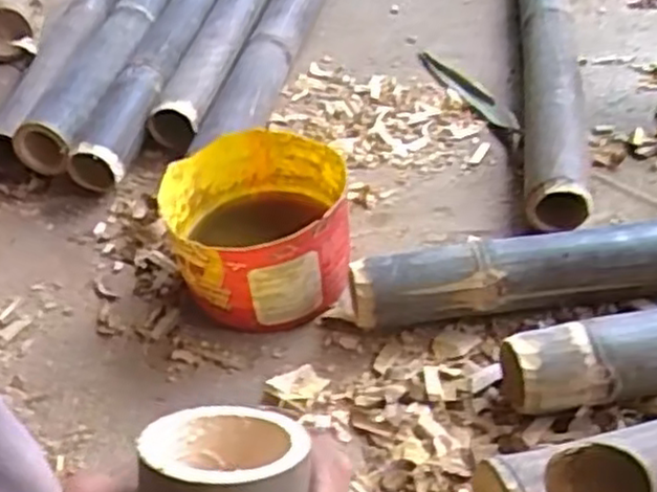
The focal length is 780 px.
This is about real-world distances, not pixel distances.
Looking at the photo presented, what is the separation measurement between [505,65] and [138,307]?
46.2 centimetres

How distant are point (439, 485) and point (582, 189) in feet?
0.894

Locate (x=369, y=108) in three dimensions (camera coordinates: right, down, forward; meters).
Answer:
(0.044, -0.148, 0.833)

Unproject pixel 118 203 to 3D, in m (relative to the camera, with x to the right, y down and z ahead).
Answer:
(-0.206, -0.042, 0.763)

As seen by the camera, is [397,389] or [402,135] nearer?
[397,389]

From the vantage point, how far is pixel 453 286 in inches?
22.77

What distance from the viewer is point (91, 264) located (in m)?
0.713

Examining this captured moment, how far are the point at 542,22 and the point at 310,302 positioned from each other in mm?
394

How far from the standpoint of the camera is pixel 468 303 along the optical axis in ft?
1.925

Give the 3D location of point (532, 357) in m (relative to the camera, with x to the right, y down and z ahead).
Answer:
(0.136, 0.074, 0.515)

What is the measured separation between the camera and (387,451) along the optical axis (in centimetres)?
53.9

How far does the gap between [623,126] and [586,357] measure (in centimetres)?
35.4

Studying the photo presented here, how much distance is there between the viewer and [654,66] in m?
0.807

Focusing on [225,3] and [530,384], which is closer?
[530,384]

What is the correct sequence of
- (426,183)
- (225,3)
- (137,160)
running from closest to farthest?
(426,183) < (137,160) < (225,3)

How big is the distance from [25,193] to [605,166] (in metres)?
0.570

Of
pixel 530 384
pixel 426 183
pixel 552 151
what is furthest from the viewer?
pixel 426 183

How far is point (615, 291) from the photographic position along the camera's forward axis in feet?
1.922

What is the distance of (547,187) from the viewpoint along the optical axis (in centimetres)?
63.8

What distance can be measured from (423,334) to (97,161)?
359mm

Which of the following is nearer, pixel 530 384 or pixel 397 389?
pixel 530 384

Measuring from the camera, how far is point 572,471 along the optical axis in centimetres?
47.0

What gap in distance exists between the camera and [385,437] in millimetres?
547
